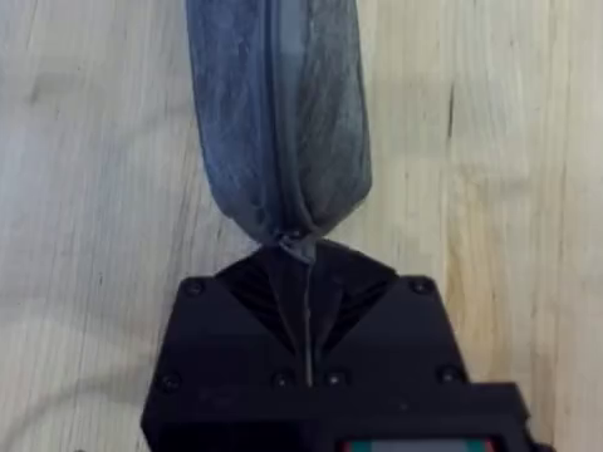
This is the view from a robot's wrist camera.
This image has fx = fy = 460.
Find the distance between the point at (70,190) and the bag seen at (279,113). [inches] approx. 4.4 inches
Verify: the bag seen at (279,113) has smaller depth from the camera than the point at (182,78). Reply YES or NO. YES
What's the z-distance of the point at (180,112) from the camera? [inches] approx. 9.0 inches
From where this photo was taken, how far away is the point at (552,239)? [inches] approx. 9.5 inches
